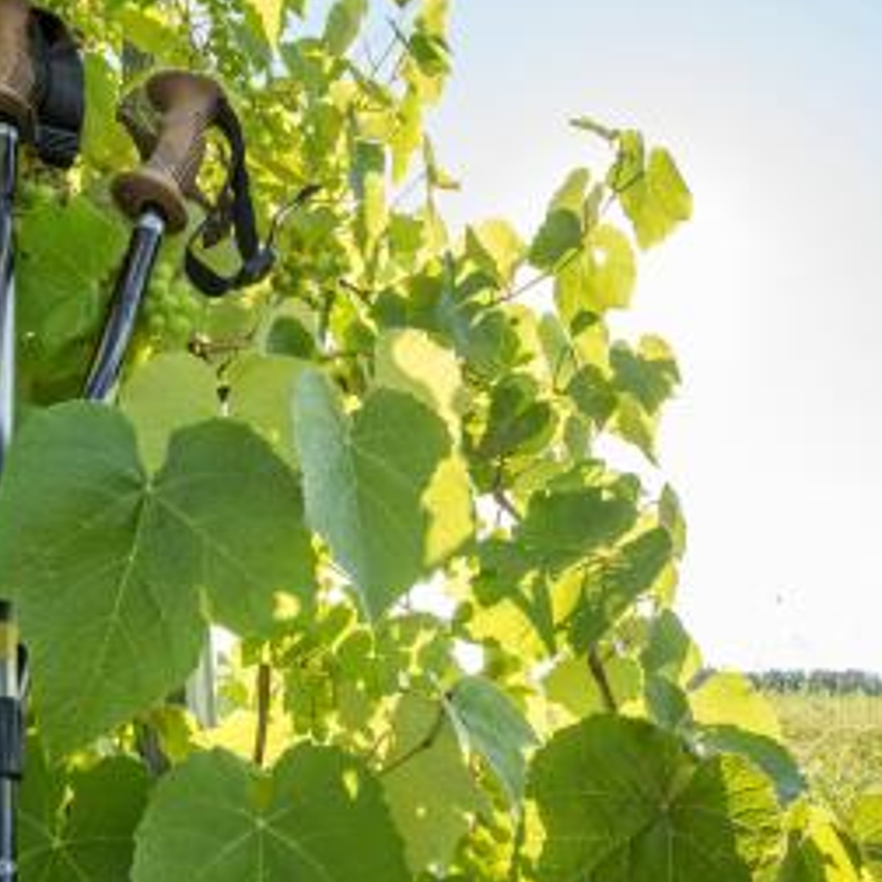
farther from viewpoint the large green leaf near (x=138, y=558) vs the cork pole grip near (x=169, y=148)	The cork pole grip
distance camera to the surface at (x=50, y=327)	103 cm
straight-line distance the cork pole grip near (x=169, y=148) to the surface at (x=267, y=397)	19 cm
the hiking pole near (x=173, y=201) range from camera	106 cm
distance between the large green leaf near (x=138, y=558) and the hiking pole near (x=173, y=201)	29 cm
